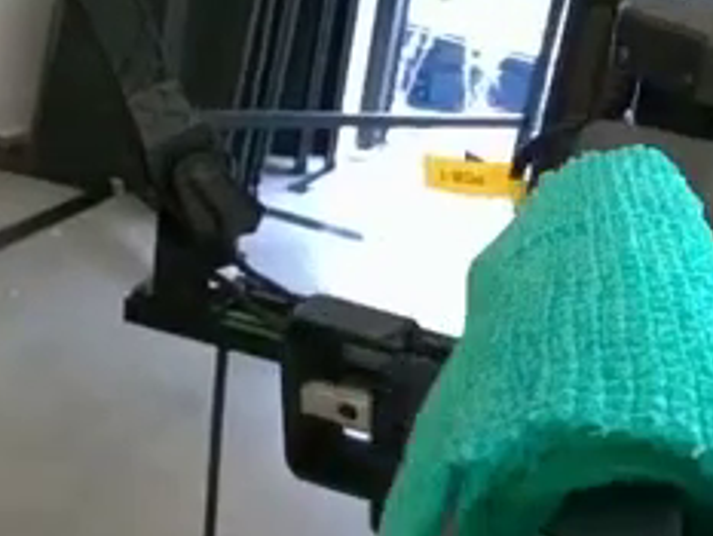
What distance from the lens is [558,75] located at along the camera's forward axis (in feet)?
1.940

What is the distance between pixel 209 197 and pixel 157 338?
1.602m

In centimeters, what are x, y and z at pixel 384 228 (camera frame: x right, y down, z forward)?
(9.5, -11.9, 302.6)

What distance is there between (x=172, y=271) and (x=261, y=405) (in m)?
1.356

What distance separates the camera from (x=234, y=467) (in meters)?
1.874

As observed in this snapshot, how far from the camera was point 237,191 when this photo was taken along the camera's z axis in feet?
2.336

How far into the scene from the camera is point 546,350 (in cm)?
9.8

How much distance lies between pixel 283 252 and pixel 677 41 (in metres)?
2.519

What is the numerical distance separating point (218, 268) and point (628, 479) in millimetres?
665

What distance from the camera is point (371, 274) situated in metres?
2.725

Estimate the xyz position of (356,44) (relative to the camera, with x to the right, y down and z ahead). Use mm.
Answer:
(15, -675, 3089)

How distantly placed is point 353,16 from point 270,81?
13.84 inches

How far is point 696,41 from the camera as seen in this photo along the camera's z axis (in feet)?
0.907

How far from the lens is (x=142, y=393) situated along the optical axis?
205.2 centimetres

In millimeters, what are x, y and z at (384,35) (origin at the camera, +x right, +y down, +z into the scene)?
(98, -724, 3163)

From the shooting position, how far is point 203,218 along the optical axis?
702 mm

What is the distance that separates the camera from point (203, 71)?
269.8cm
